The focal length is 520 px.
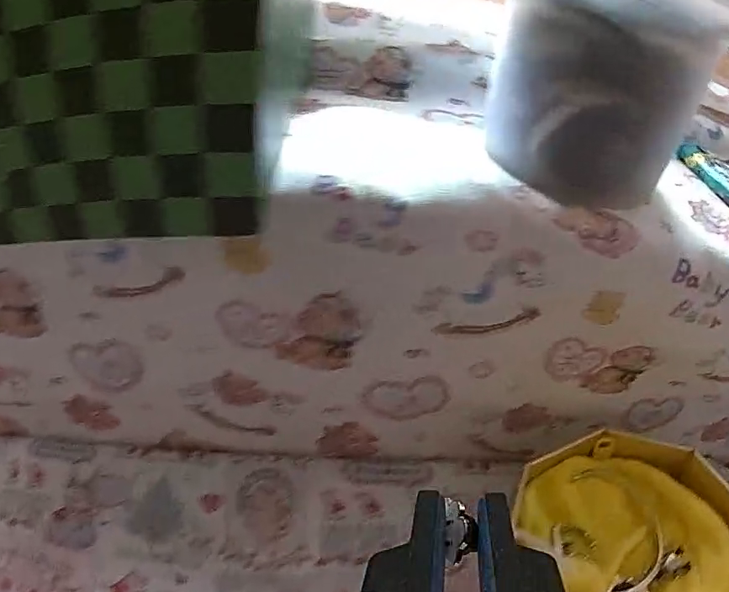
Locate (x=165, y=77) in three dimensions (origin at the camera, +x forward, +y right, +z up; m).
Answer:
(0.109, -0.048, 0.052)

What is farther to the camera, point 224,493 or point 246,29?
point 224,493

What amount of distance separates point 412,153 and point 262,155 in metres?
0.069

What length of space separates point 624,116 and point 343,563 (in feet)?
0.691

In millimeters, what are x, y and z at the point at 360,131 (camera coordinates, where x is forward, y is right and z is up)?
(193, -3, 64)

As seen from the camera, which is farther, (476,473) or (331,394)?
(476,473)

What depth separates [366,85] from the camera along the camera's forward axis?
0.238m

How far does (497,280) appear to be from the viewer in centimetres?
17.9

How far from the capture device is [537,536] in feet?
0.629

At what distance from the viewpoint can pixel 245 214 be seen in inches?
5.38

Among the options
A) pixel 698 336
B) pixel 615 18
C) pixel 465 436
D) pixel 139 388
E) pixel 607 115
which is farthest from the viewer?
pixel 465 436

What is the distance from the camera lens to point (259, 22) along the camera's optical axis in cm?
10.2

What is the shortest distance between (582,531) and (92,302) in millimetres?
228

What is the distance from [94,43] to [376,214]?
0.099m

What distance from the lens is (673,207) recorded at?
0.184 metres

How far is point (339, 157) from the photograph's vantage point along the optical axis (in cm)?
17.5

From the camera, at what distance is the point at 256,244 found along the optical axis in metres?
0.167

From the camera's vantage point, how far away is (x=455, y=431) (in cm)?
23.5

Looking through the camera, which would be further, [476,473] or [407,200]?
[476,473]

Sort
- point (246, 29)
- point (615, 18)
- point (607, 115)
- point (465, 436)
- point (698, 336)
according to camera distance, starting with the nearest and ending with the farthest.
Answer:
point (246, 29) < point (615, 18) < point (607, 115) < point (698, 336) < point (465, 436)

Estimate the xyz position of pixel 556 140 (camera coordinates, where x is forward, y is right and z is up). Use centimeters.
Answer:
(16.7, 6.5, 5.6)

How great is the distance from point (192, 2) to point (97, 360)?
156mm

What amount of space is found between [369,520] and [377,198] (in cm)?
14.5
